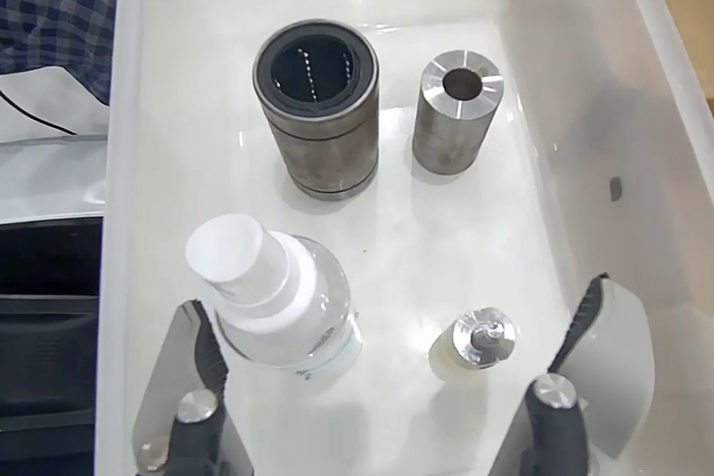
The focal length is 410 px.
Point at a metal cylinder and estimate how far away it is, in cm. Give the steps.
Location: (315, 72)
Edge pixels: (315, 20), (315, 196)
Apparent size = 196 − 20 = 176 px
Physical size ≈ 8.0 cm
Depth = focal length × physical size / apparent size = 410 × 8.0 / 176 = 18.6 cm
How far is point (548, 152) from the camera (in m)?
0.224
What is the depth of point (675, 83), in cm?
13.2
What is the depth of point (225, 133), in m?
0.234
